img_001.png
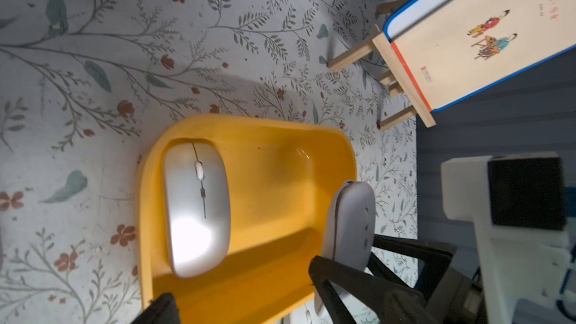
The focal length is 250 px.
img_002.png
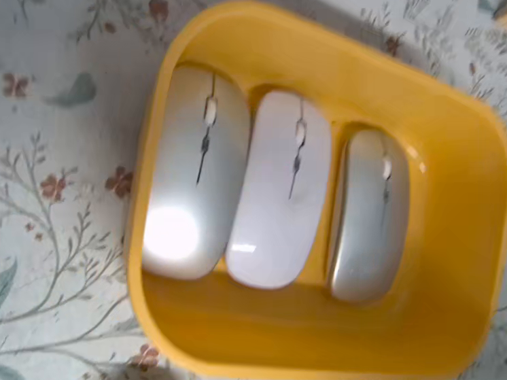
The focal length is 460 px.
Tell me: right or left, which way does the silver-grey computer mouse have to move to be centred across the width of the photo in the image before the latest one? Right
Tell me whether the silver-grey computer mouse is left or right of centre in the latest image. Right
